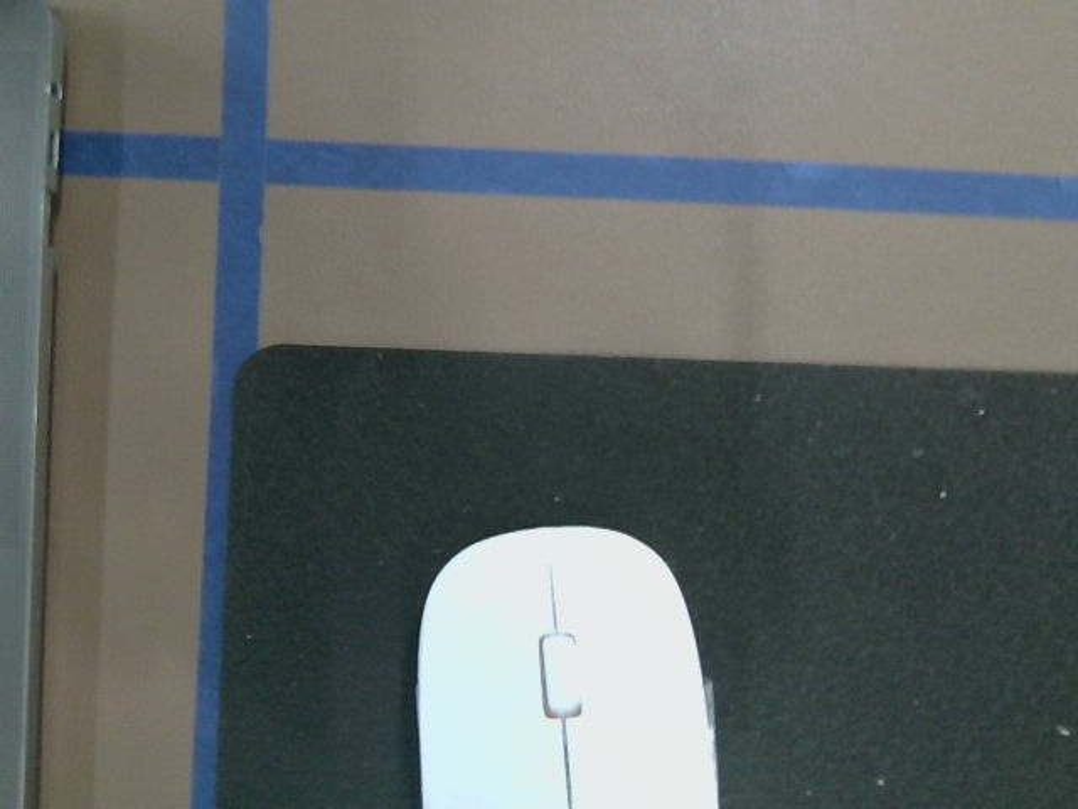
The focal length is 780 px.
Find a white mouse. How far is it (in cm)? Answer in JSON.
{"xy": [560, 695], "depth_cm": 16.1}
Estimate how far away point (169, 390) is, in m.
0.18
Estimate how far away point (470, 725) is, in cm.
16.1
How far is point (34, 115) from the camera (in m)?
0.17
